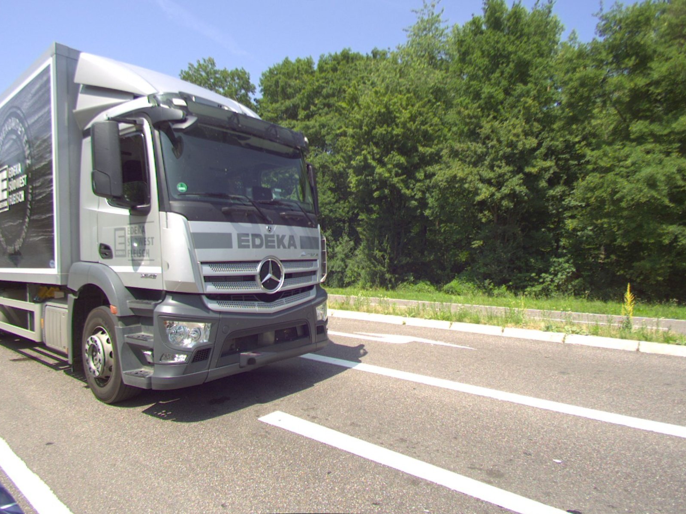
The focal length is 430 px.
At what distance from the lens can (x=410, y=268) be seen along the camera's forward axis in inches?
1117

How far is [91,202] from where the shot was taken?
451 centimetres

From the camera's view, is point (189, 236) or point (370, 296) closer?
point (189, 236)

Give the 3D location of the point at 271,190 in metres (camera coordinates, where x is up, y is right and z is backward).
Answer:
(0.72, -0.80, -4.69)

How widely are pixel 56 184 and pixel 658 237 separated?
2088cm

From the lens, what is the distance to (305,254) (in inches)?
204

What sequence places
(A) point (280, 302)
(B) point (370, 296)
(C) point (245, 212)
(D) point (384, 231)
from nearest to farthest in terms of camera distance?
(C) point (245, 212), (A) point (280, 302), (B) point (370, 296), (D) point (384, 231)

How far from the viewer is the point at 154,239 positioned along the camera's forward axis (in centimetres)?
379

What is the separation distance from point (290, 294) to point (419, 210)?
21520 mm

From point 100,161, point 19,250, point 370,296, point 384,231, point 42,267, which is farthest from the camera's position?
point 384,231

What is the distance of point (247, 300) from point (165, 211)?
124cm

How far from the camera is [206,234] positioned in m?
3.96

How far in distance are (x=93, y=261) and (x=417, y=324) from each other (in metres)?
6.42

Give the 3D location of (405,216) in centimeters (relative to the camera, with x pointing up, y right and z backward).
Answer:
(238, 372, -2594)

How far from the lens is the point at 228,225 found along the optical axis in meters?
4.16

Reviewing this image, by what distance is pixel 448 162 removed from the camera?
916 inches

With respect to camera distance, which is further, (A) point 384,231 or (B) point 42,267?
(A) point 384,231

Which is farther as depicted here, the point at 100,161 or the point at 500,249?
the point at 500,249

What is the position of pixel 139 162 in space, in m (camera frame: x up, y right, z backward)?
(1.17, -2.60, -5.30)

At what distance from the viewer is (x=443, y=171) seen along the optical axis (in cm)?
2371

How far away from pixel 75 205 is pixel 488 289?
71.5ft

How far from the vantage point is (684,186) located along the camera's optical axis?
2058 cm

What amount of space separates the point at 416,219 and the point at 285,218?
22659 millimetres
